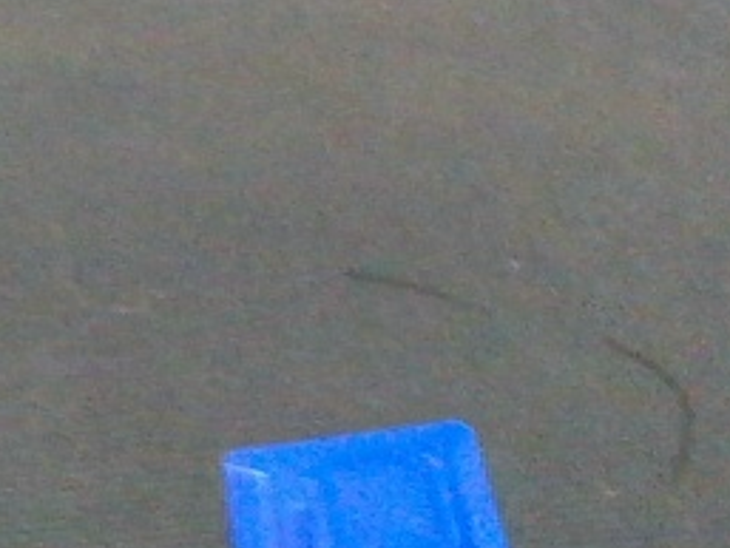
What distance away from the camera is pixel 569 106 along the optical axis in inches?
14.96

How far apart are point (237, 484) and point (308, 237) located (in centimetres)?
13.4

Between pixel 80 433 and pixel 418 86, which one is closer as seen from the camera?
pixel 80 433

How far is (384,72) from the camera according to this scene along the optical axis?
1.265 feet

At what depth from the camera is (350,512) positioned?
0.188 metres

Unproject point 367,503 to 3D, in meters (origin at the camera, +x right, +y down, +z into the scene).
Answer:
(0.000, 0.038, 0.190)

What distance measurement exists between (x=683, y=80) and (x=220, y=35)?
0.504 ft

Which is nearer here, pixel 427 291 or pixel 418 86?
pixel 427 291

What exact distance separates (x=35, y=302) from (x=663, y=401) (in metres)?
0.169

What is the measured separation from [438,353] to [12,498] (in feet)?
0.384

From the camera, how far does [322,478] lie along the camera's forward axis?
20.0 cm

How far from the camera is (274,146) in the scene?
1.177 ft

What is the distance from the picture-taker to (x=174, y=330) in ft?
1.017

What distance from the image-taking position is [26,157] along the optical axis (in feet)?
1.145

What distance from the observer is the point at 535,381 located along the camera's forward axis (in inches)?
12.16

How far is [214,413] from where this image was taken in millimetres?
294

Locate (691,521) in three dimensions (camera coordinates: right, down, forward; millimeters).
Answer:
(77, 59, 287)

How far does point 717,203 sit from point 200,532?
0.604 ft

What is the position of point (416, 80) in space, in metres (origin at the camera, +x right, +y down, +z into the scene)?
(0.016, -0.064, 0.384)

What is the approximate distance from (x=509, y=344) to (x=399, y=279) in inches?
1.40
